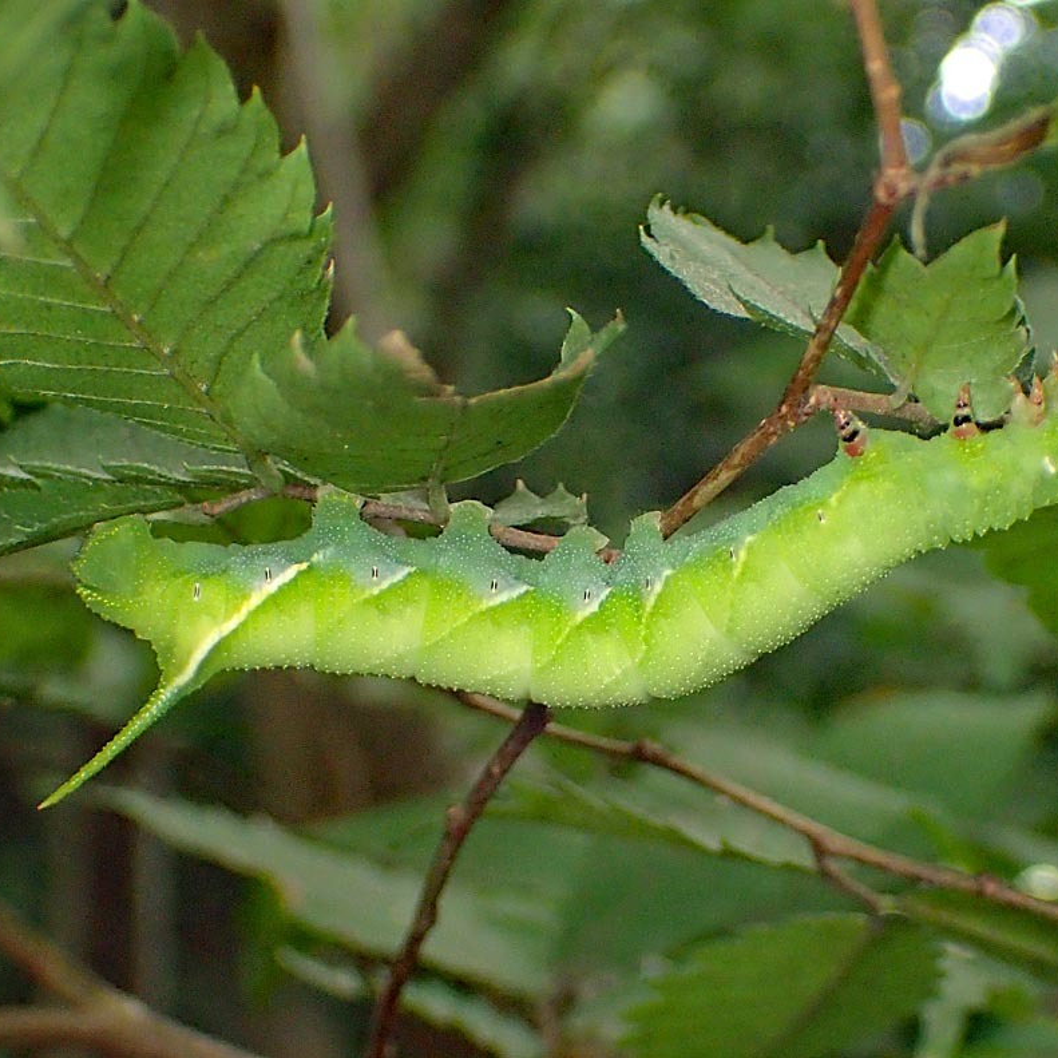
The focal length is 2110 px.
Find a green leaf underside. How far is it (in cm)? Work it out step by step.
Pixel: (360, 892)
Endpoints: (102, 795), (547, 973)
Apparent span = √((547 - 102)² + (973 - 795)²) = 479 px
Real span ≈ 4.0 cm
Depth = focal length · real span / apparent span = 2110 · 4.0 / 479 = 17.6 cm
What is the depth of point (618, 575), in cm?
12.7
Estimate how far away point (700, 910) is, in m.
0.186
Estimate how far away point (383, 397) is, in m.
0.101
